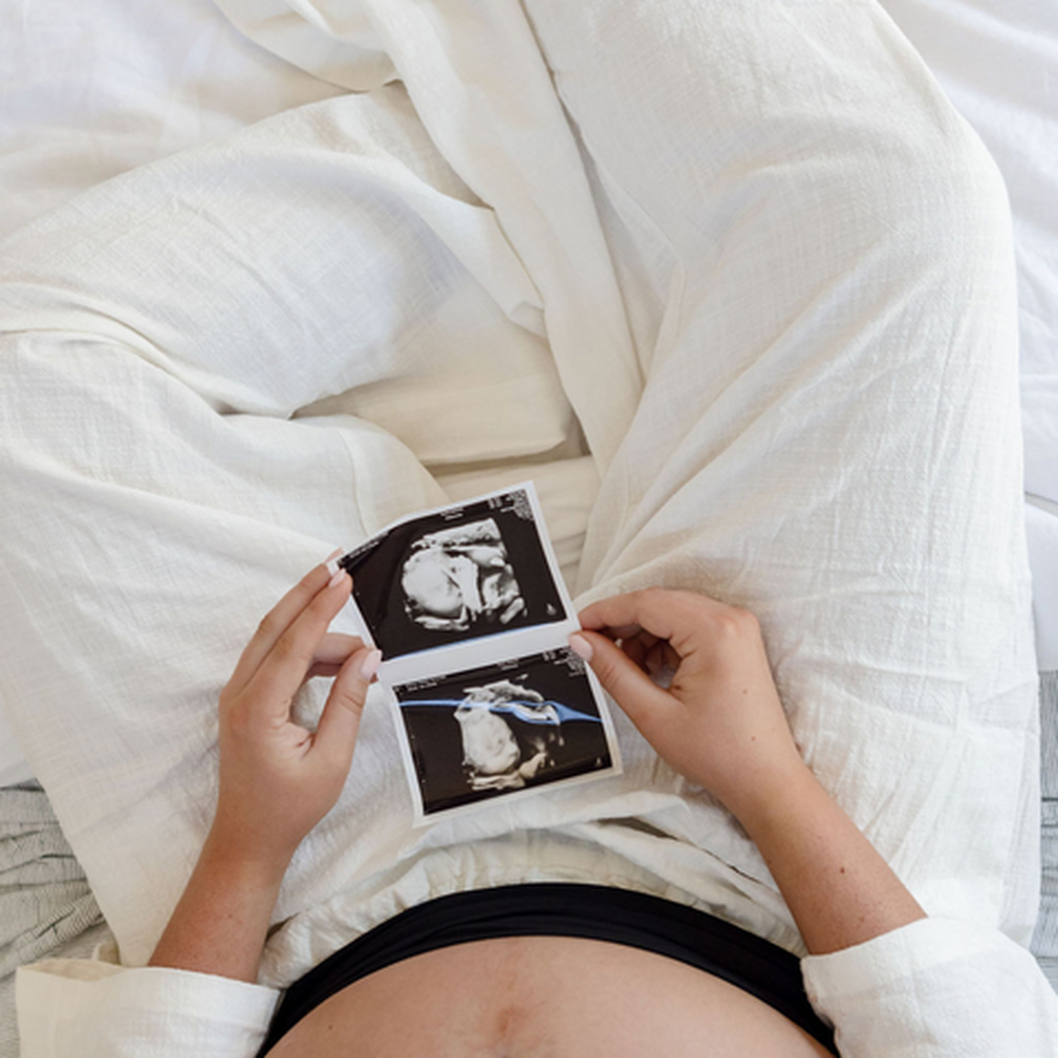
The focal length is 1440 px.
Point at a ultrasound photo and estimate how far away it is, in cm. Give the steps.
Location: (455, 576)
Endpoints: (355, 600), (545, 556)
Apparent size = sqrt((545 - 355)^2 + (600 - 556)^2) = 195 px
Real size ≈ 10.0 cm
Depth = focal length * real size / apparent size = 1440 * 10.0 / 195 = 73.8 cm
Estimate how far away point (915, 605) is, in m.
0.711
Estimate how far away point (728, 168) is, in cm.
75.7
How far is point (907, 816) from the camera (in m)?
0.710
